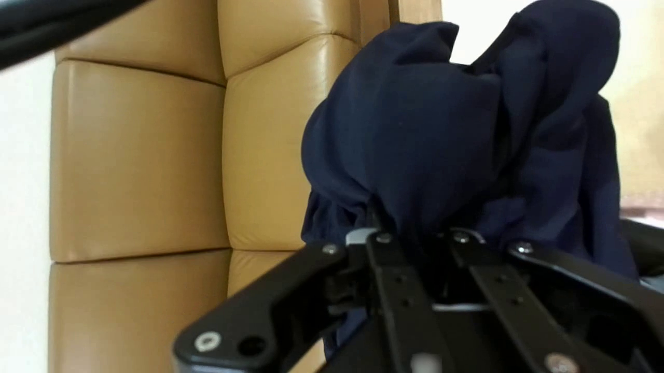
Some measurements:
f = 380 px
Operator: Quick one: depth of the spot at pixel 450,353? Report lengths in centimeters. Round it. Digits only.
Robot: 7
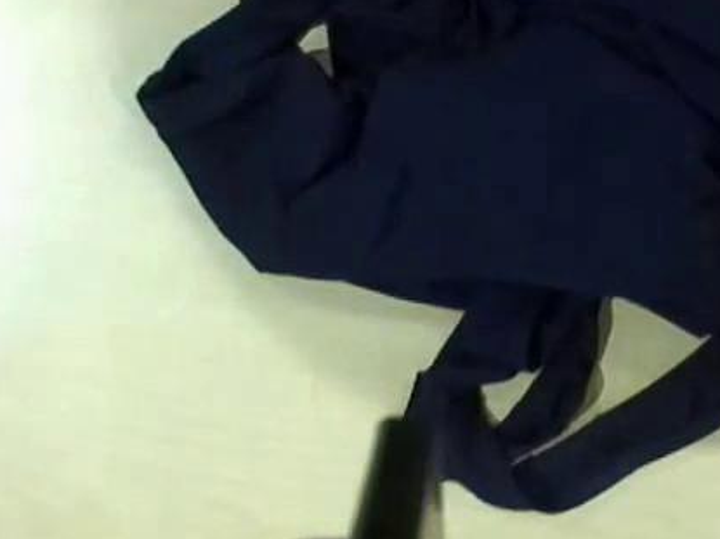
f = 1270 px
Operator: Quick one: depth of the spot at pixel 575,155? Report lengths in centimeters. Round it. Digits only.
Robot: 54
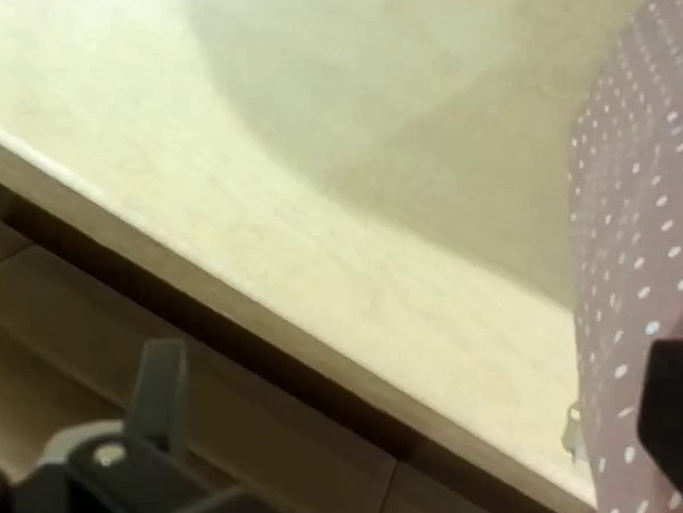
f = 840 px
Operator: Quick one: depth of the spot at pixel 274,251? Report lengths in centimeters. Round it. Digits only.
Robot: 69
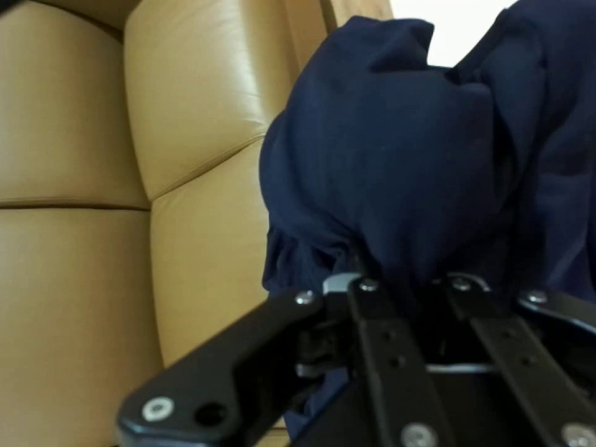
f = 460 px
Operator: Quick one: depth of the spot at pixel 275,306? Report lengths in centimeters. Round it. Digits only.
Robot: 12
